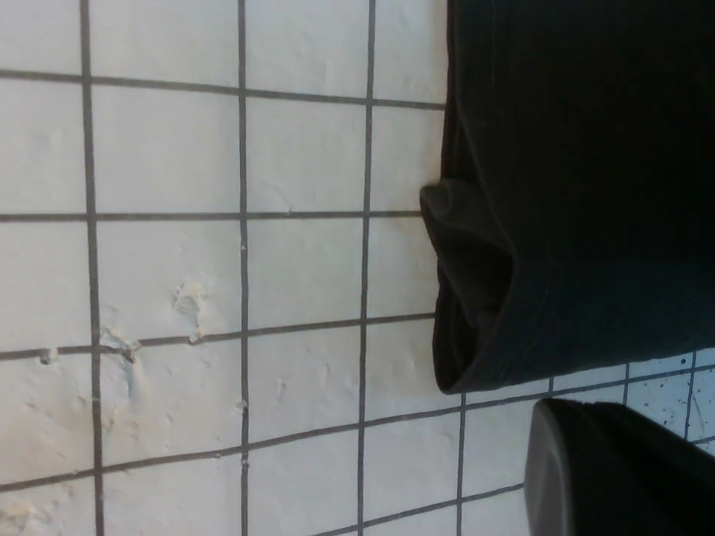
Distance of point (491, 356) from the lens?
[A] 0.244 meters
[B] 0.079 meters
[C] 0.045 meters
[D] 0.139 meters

A

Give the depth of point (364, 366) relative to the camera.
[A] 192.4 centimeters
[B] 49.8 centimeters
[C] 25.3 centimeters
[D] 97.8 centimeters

C

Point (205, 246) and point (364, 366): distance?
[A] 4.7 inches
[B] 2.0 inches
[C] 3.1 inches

C

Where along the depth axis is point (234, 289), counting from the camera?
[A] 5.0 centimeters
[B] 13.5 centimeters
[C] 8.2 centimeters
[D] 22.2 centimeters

D

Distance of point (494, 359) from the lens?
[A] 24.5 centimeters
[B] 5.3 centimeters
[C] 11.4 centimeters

A

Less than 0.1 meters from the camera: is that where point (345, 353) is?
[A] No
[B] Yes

A

